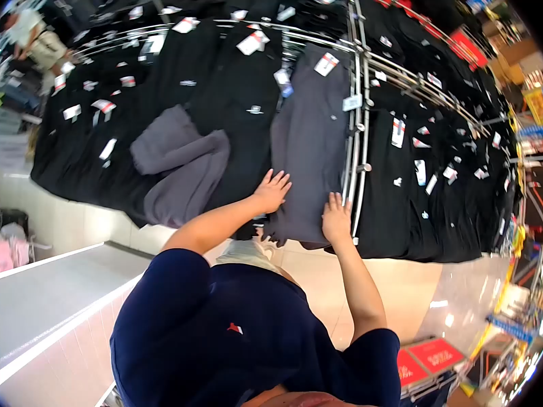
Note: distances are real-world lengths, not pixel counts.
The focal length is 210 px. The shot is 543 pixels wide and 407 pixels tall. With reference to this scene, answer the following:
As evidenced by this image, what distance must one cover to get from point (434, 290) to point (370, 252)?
5.817 feet

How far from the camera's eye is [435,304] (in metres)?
1.519

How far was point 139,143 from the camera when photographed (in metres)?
0.573

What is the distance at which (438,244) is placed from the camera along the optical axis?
0.653 m

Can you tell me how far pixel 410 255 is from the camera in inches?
25.44

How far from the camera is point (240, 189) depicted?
603 millimetres

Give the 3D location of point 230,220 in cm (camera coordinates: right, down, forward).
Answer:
(-9.0, 3.8, 46.1)

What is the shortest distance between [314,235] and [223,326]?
0.447m

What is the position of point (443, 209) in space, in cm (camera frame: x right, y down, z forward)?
(74.3, 2.6, 67.4)

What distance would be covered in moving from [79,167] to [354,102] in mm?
1033

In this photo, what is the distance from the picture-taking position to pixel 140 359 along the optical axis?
0.130 m

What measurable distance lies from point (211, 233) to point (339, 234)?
1.097 feet

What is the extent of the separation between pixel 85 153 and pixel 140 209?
367mm

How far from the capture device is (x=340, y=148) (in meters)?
0.696

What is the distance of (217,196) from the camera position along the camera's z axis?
588 mm

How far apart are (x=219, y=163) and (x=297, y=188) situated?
262 mm

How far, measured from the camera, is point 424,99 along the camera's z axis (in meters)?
0.643

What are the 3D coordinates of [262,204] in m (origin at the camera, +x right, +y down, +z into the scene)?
(-0.022, 0.003, 0.544)
